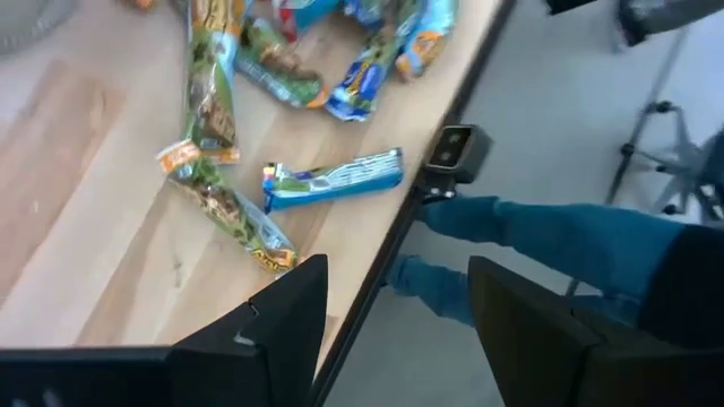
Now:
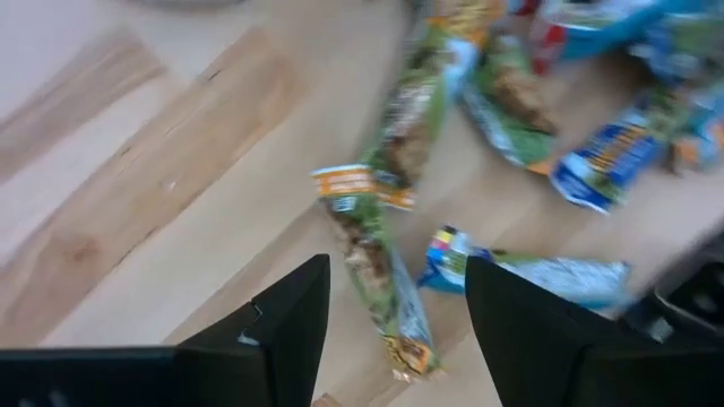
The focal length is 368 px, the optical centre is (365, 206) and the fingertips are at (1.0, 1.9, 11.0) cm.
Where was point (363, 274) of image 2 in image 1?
[220, 214]
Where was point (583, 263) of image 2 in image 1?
[370, 158]
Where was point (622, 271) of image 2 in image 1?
[396, 154]
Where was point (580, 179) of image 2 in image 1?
[347, 103]
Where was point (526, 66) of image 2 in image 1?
[279, 37]
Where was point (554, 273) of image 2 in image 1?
[350, 169]
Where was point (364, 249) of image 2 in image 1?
[214, 198]
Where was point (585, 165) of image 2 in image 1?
[346, 93]
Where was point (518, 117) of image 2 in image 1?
[287, 74]
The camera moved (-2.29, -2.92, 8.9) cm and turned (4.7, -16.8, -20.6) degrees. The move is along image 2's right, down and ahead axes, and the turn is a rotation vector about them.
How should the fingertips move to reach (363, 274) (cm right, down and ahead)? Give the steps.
Match in image 1: (220, 214)
Lens distortion: small
Without the rotation = (220, 214) rotated by (-4.7, 16.8, 20.6) degrees = (333, 213)
Parallax in y = 213 − 274 = -61 px
Pixels from centre = 213 − 206 = 7 px
Depth = (focal length × move down − pixels from centre × move ahead) ÷ parallax = (368 × (-2.92) − 7 × 8.9) ÷ (-61) = (-1074.56 − 62.3) ÷ (-61) = -1136.86 ÷ (-61) = 18.6 cm
Right of the camera = (x − centre x) × depth ÷ focal length = (363 − 365) × 18.6 ÷ 368 = -0.1 cm
Down from the camera = (y − centre y) × depth ÷ focal length = (274 − 206) × 18.6 ÷ 368 = 3.4 cm
Offset = (right, down, depth) − fingertips = (-0.1, 3.4, 18.6) − (1.0, 1.9, 11.0) = (-1.1, 1.5, 7.6) cm
Between the fingers? no
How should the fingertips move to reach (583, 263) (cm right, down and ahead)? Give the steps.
Match in image 1: (370, 158)
Lens distortion: small
Without the rotation = (370, 158) rotated by (-4.7, 16.8, 20.6) degrees = (491, 211)
Parallax in x = 491 − 583 = -92 px
Pixels from centre = 491 − 365 = 126 px
Depth = (focal length × move right − pixels from centre × move ahead) ÷ parallax = (368 × (-2.29) − 126 × 8.9) ÷ (-92) = (-842.72 − 1121.4) ÷ (-92) = -1964.12 ÷ (-92) = 21.3 cm
Right of the camera ≈ 12.8 cm
Down from the camera ≈ 3.3 cm
Offset = (right, down, depth) − fingertips = (12.8, 3.3, 21.3) − (1.0, 1.9, 11.0) = (11.8, 1.4, 10.3) cm
Between the fingers? no
